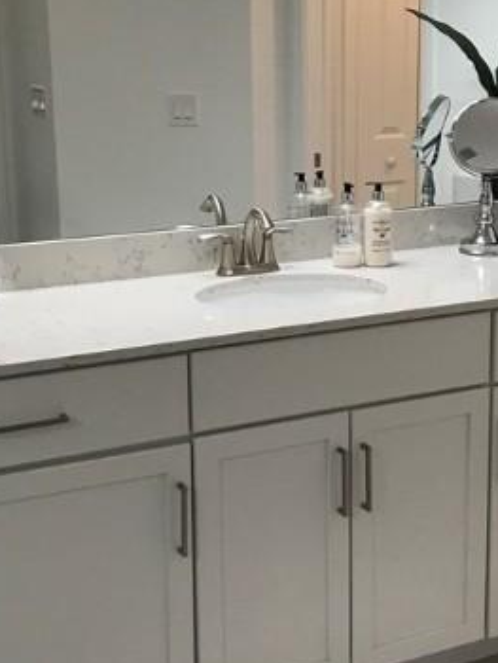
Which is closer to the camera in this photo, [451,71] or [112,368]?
[112,368]

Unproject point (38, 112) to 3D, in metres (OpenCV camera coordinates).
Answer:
(-0.42, -0.44, 2.40)

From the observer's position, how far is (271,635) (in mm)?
2236

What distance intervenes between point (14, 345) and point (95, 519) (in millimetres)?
323

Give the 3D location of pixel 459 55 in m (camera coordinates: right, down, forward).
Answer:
(0.50, -0.65, 2.81)

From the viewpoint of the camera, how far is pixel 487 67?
9.21 ft

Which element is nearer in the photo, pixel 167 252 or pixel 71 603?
pixel 71 603

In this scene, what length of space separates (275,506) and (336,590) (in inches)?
9.0

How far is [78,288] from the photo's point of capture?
244 cm

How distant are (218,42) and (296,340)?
76 cm

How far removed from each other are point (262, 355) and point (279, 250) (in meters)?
0.61

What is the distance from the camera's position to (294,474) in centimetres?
219

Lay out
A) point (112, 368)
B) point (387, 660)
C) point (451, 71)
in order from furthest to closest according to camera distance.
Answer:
point (451, 71) > point (387, 660) > point (112, 368)

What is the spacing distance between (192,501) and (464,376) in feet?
1.95

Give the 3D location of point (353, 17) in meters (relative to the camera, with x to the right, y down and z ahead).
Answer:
(0.23, -0.71, 2.67)

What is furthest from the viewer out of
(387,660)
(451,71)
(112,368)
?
(451,71)

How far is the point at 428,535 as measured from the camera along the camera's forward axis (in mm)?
2352

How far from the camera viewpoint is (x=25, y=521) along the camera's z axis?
1993 millimetres

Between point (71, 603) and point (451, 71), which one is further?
point (451, 71)

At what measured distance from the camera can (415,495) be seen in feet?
7.60

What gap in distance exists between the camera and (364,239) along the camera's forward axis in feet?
8.69

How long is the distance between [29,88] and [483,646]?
4.91 feet

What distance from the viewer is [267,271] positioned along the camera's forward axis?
2.56m
